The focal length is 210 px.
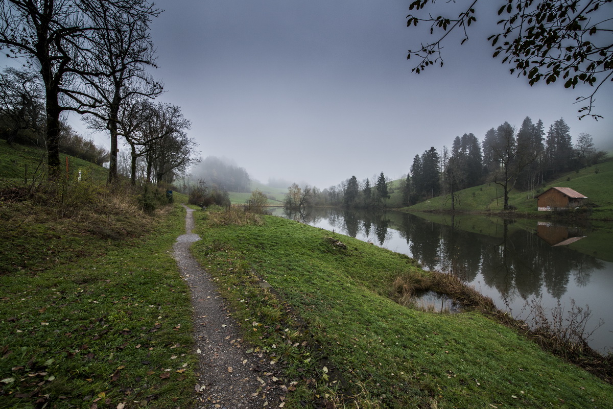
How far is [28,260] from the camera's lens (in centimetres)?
526

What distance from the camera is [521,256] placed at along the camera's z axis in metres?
15.4

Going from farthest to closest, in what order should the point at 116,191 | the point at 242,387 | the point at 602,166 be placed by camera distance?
1. the point at 602,166
2. the point at 116,191
3. the point at 242,387

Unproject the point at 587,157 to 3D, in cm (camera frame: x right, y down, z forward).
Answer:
(7301, -1220, 5575)

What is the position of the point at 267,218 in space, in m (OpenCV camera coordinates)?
(-3.36, 1.25, 18.70)

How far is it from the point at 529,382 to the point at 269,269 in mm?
6875

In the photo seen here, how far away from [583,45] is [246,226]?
13.9 m

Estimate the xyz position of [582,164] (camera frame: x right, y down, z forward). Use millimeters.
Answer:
(70511, -10194, 54938)

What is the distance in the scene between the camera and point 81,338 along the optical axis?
3244 mm

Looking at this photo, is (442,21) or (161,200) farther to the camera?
(161,200)

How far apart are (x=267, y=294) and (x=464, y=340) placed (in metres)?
5.29

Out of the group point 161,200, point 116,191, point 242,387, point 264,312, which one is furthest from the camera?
point 161,200

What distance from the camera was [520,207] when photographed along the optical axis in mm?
42344

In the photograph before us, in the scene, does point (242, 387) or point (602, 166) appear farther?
point (602, 166)

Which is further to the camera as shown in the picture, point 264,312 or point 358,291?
point 358,291

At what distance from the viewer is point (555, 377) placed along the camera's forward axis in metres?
4.75

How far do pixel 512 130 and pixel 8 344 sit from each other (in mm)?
65537

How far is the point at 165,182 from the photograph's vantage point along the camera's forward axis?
34.6 m

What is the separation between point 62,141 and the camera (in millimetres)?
25422

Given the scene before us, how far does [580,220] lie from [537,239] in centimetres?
2024

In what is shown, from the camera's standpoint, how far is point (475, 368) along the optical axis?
4.53 m

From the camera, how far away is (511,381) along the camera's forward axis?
435cm

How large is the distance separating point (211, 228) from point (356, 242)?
9.96 metres
